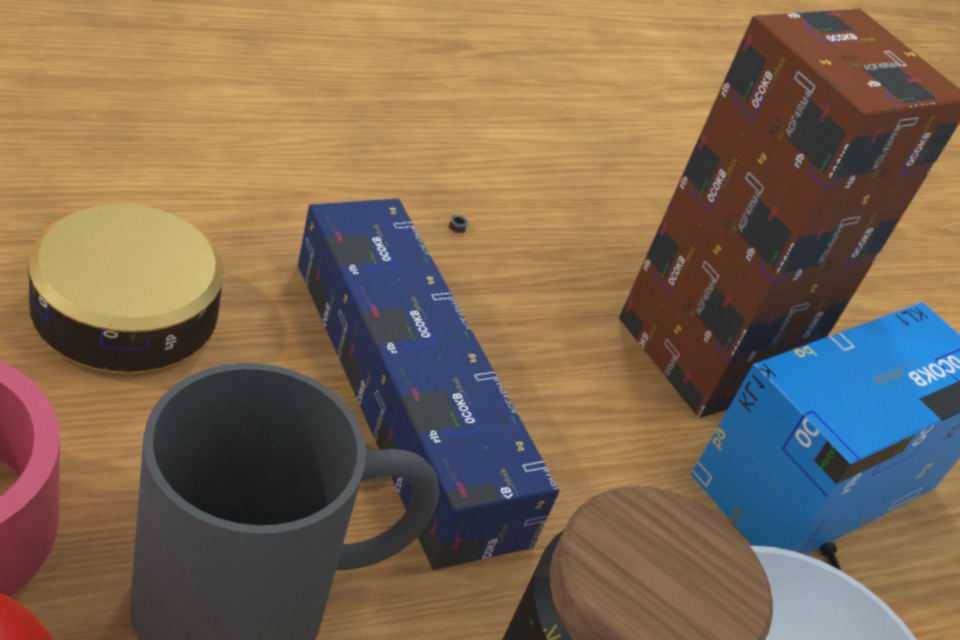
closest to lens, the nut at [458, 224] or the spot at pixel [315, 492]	the spot at pixel [315, 492]
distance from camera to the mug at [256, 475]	459 mm
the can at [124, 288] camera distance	518 mm
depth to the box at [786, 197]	520 mm
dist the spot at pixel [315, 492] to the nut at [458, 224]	248 mm
